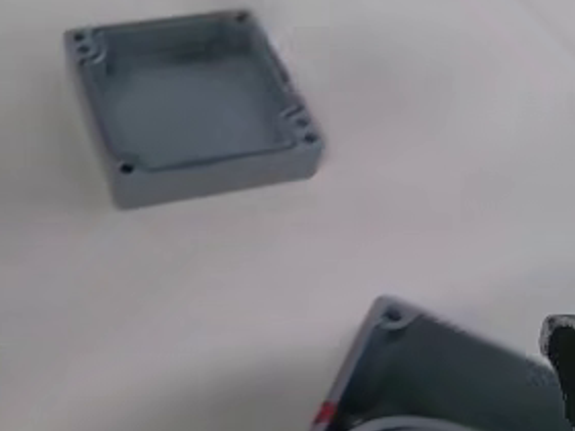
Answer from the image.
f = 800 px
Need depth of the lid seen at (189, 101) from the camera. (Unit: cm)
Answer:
28.1 centimeters
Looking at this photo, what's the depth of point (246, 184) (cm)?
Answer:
26.4 centimeters
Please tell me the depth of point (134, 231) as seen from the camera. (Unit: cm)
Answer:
24.7 centimeters
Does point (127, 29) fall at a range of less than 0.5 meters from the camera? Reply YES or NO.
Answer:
YES
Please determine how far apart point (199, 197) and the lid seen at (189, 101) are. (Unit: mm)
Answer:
39 millimeters
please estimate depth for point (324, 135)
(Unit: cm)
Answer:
29.1 centimeters
